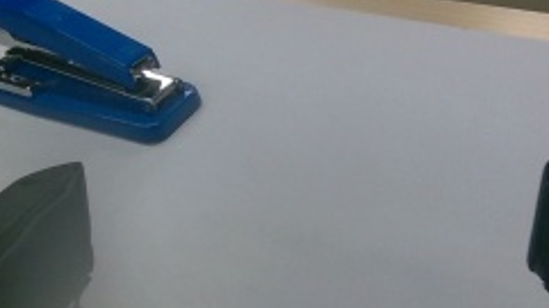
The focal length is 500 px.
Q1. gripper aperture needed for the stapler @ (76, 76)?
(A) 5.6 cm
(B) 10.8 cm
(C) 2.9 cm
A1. A

